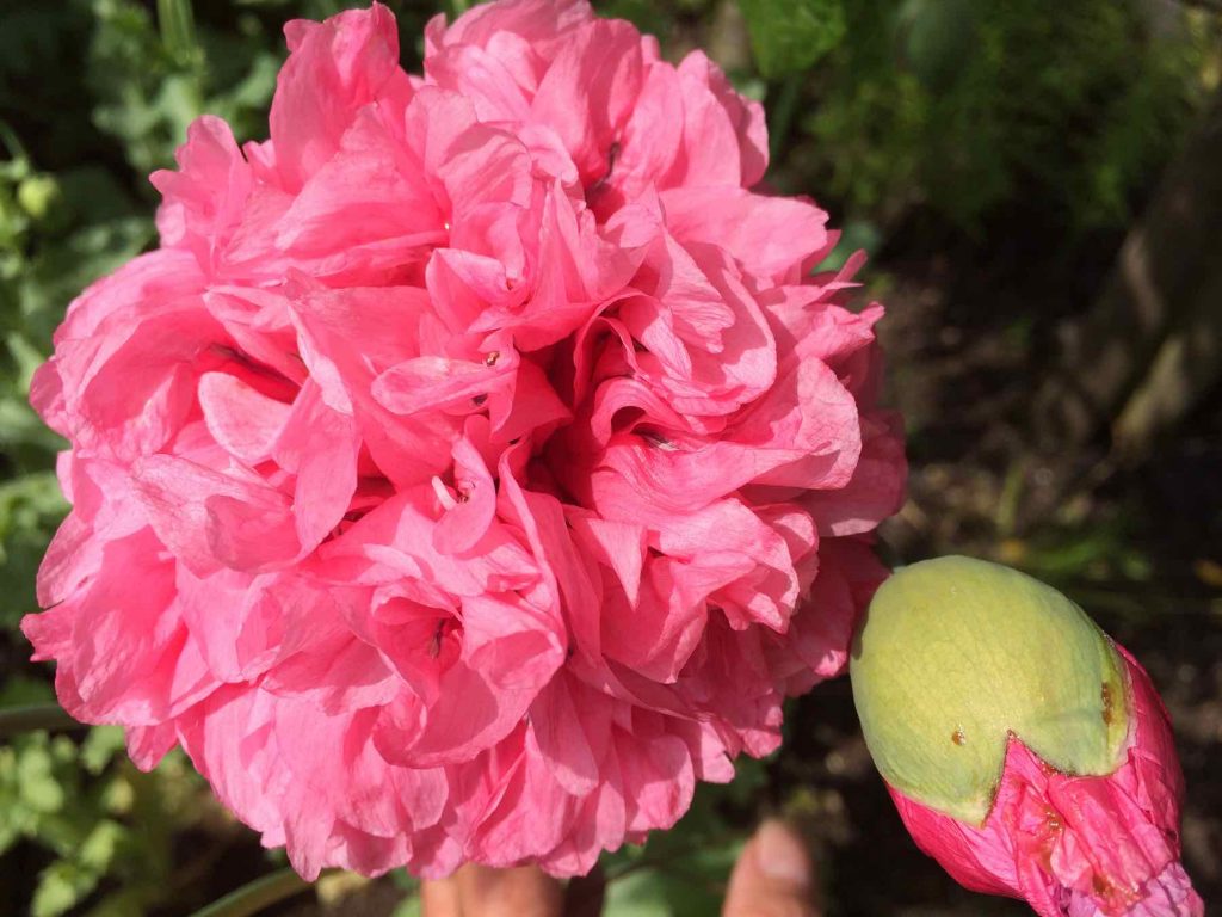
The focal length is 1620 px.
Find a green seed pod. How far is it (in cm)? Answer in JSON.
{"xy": [981, 682], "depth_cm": 16.7}
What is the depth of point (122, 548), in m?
0.169
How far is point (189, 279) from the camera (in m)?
0.173
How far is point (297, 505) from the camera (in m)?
0.160
